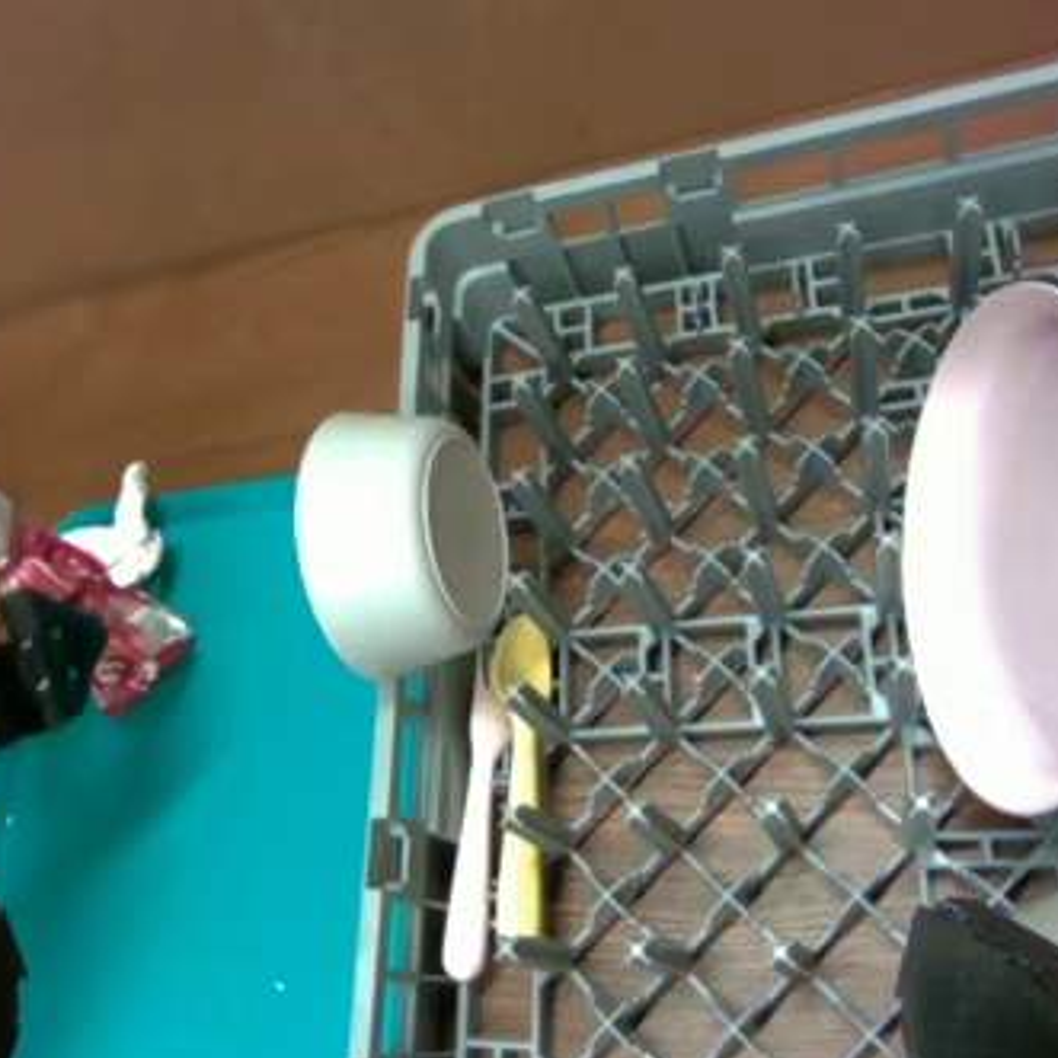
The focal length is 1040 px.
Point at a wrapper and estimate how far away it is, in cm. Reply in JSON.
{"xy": [132, 647], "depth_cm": 61.0}
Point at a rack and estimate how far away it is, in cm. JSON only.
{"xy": [787, 835], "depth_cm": 40.5}
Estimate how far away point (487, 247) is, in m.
0.575
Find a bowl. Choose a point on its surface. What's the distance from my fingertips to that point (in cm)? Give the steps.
Where the fingertips would meet: pixel (455, 951), depth ≈ 9.5 cm
Bowl: pixel (397, 548), depth ≈ 40.0 cm
Forward = object depth - fingertip depth = 40.0 - 9.5 = 30.5 cm
Right of the fingertips ≈ -2.3 cm
Down from the fingertips ≈ -4.3 cm
Total distance = √(forward² + right² + down²) = √(30.5² + (-2.3)² + (-4.3)²) = 30.9 cm
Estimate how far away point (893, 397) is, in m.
0.520
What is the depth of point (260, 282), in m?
0.752
